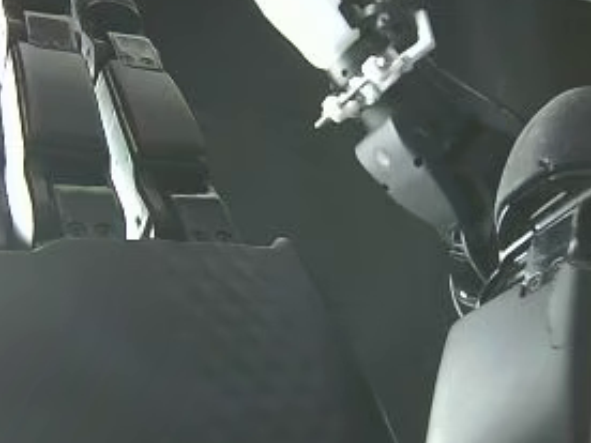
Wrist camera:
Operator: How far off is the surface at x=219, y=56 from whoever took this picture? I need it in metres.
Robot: 0.838 m
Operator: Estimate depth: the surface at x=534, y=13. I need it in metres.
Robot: 0.902 m
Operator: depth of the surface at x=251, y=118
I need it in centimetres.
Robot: 84.0 cm
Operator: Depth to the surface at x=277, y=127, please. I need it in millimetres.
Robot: 845 mm
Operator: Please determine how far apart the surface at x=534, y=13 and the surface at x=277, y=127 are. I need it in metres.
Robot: 0.361 m
